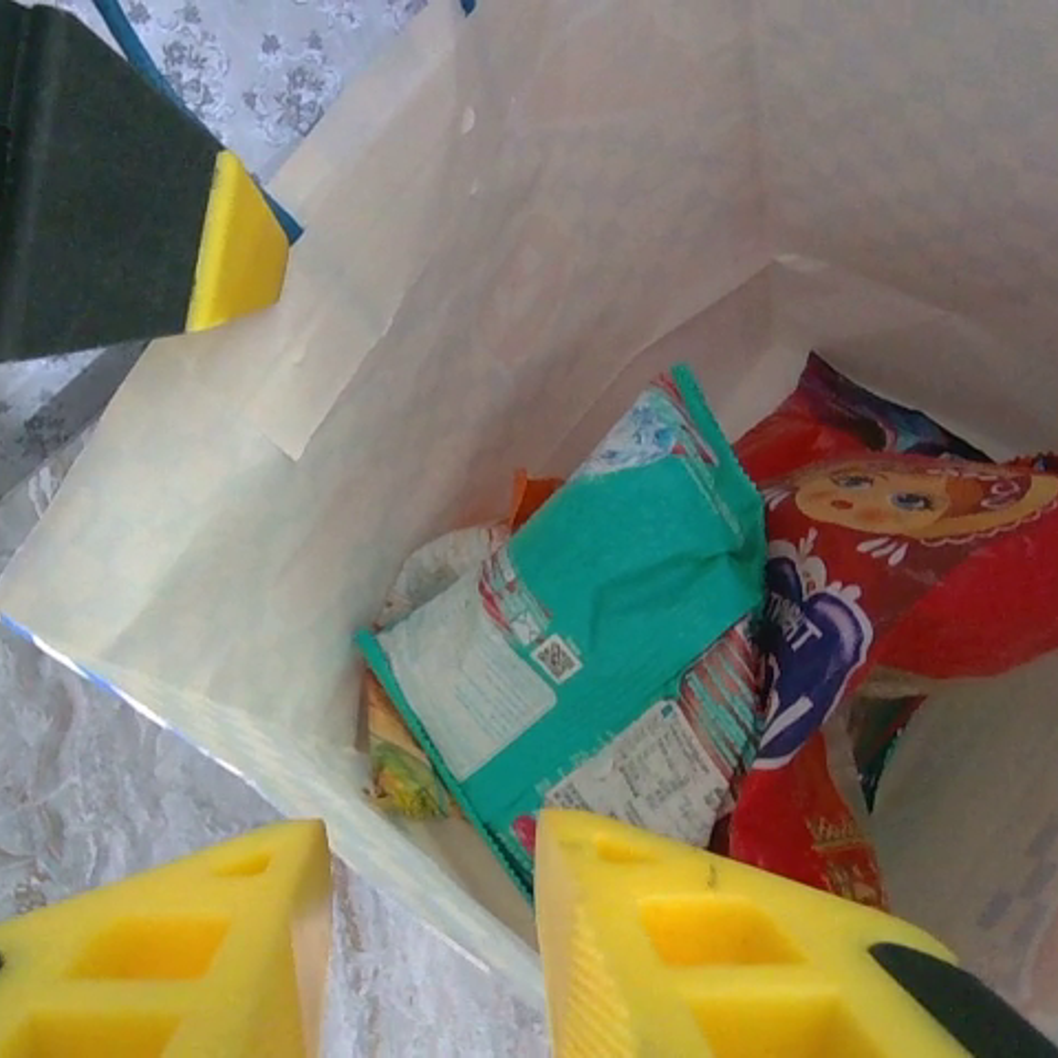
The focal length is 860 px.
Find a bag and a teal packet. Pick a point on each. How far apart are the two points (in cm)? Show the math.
Bag: at (556, 203), depth ≈ 28.0 cm
Teal packet: at (580, 673), depth ≈ 24.6 cm
Offset in the image plane ≈ 14.8 cm
Depth offset = 28.0 − 24.6 = 3.4 cm
Distance = √(offset in the image plane² + depth offset²) = √(14.8² + 3.4²) = 15.2 cm
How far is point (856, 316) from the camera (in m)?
0.364
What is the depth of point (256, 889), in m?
0.073
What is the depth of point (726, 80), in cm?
27.8
